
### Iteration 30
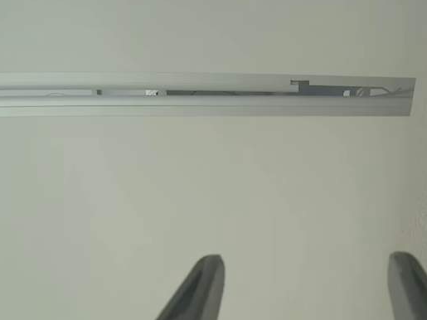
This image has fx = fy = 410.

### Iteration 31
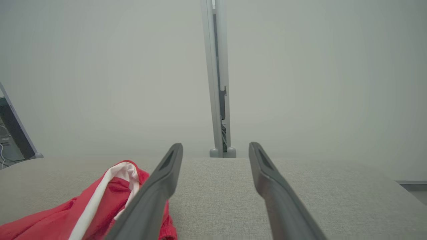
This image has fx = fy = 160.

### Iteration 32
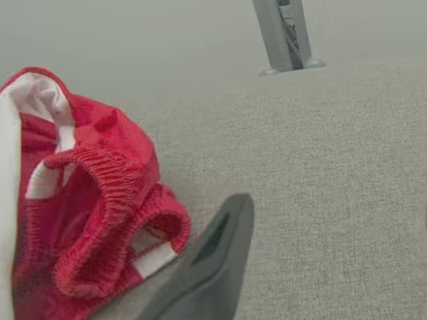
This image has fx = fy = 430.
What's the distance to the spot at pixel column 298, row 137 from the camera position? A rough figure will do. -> Around 12 inches.
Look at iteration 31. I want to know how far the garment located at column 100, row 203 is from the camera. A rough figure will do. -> Around 8 inches.
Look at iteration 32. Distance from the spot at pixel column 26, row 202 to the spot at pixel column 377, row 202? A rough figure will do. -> Around 7 inches.
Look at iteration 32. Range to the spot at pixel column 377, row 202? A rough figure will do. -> Around 9 inches.
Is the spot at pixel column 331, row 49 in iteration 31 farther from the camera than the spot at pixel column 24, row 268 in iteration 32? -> Yep.
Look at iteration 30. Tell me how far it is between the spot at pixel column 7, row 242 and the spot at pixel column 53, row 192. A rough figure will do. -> Around 7 inches.
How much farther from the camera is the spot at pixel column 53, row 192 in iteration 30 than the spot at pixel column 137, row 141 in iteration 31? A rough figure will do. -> 8 inches.
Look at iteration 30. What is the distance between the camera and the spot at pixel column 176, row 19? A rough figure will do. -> Around 32 inches.
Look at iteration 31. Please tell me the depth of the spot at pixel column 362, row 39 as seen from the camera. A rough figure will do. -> Around 20 inches.
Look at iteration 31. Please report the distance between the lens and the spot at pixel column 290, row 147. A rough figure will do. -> Around 27 inches.
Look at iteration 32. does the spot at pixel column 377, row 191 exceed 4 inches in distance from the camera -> Yep.
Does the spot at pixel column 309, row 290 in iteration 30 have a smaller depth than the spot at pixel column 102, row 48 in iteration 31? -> Nope.
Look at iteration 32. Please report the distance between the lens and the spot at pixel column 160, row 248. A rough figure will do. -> Around 9 inches.
